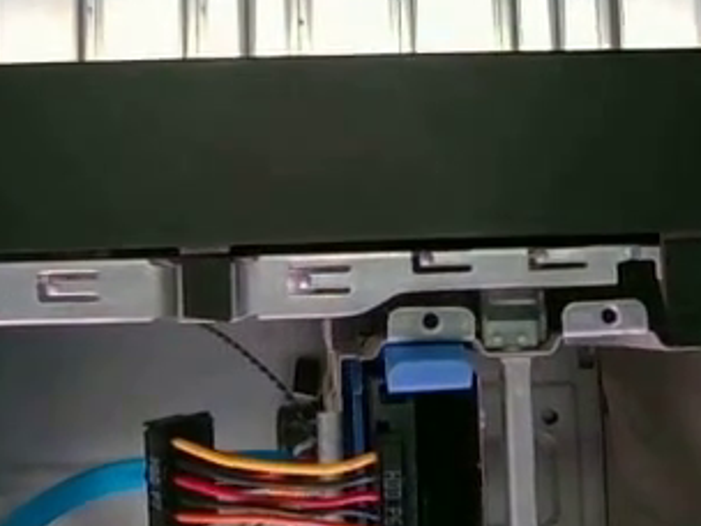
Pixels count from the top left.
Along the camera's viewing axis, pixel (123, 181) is 17 centimeters out.
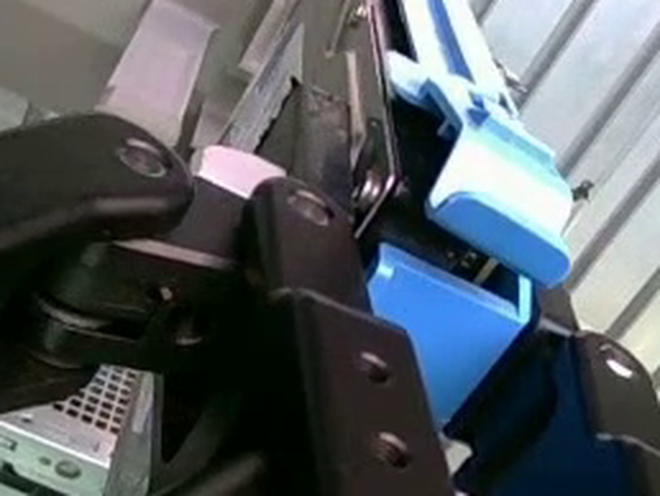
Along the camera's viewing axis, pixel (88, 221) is 10 centimeters out.
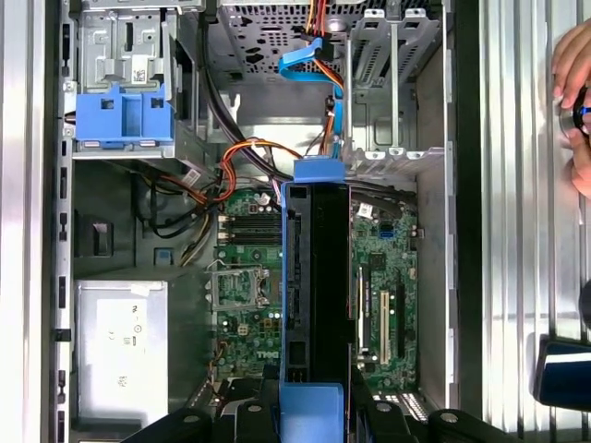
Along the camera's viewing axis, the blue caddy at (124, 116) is 30 centimeters out.
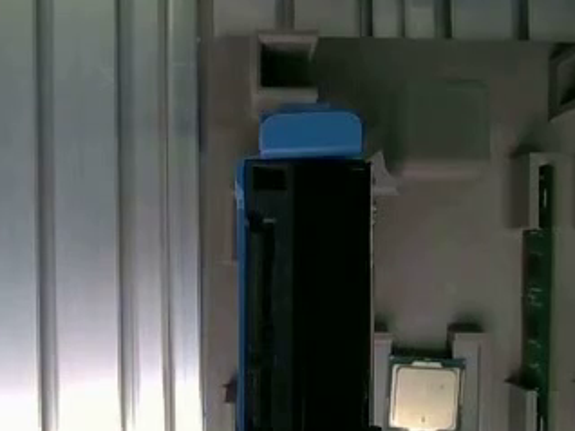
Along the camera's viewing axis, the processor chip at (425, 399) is 34 centimeters out.
